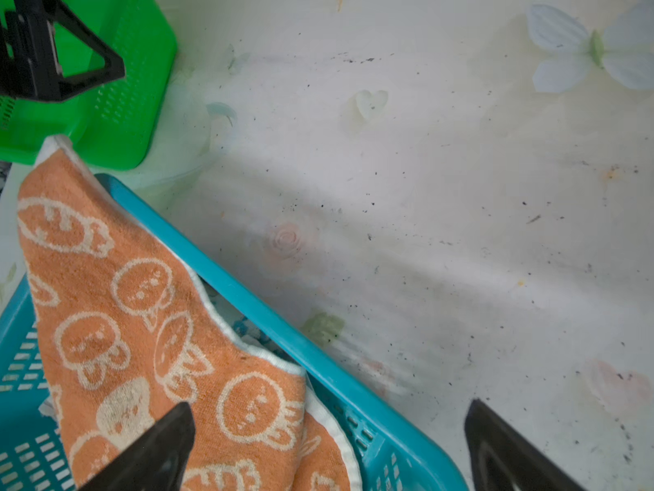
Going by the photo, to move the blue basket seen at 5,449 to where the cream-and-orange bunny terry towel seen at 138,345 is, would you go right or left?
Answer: right
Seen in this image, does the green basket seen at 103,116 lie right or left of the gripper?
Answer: left
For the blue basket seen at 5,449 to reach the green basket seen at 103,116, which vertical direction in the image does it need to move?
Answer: up
